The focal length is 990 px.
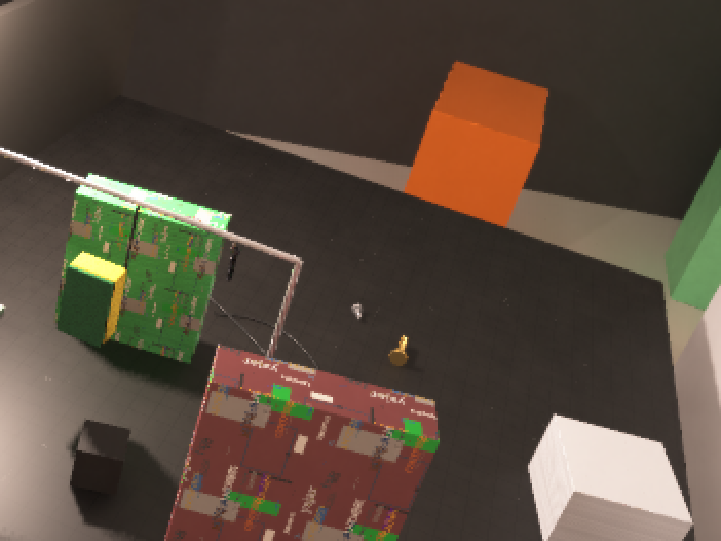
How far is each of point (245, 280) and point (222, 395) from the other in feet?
2.155

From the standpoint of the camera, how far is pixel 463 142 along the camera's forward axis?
2938mm

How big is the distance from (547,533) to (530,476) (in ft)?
0.348

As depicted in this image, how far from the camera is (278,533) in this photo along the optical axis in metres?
0.897

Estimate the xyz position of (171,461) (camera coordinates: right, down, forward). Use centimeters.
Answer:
(-21.0, 21.5, 110.3)

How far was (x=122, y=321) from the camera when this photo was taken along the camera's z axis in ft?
4.058

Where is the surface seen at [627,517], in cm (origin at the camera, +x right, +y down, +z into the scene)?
(28.3, 26.7, 116.2)

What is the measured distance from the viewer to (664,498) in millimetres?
1184

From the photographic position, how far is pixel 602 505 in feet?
3.786

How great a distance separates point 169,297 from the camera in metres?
1.214

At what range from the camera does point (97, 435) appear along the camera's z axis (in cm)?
102.7

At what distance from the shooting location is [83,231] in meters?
1.177

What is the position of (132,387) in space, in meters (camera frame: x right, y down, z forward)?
(-0.275, 0.143, 1.187)

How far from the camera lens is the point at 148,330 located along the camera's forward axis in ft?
4.068
